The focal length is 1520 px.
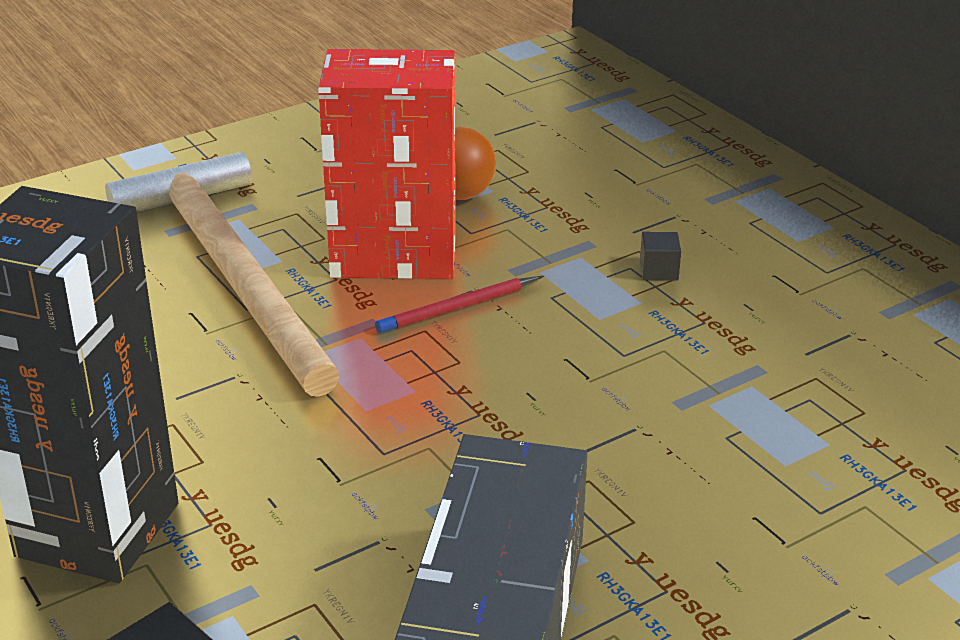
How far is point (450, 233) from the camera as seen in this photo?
3.533ft

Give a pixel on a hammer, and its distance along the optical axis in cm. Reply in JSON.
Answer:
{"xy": [232, 256], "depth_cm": 107.8}

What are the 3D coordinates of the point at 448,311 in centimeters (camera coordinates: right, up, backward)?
(-2.2, 0.6, -106.1)

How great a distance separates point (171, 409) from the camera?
0.97 metres

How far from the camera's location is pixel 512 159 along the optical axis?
4.092 ft

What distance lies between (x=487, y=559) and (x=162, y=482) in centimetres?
21.8

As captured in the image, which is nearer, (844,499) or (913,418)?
(844,499)

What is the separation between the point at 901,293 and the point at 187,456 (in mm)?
517

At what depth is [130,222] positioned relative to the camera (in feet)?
2.56

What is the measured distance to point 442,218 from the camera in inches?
42.12

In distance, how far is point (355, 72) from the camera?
1030 millimetres

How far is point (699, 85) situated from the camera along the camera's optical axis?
52.76 inches

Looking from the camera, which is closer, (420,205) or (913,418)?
(913,418)

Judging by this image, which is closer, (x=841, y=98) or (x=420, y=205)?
(x=420, y=205)

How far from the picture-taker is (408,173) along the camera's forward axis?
1.05 meters

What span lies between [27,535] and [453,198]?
0.39 m

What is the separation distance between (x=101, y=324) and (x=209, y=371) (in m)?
0.24

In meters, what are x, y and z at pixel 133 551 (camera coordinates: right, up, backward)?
(-0.195, -0.130, -0.853)

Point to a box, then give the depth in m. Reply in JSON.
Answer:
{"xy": [79, 386], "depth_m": 0.766}
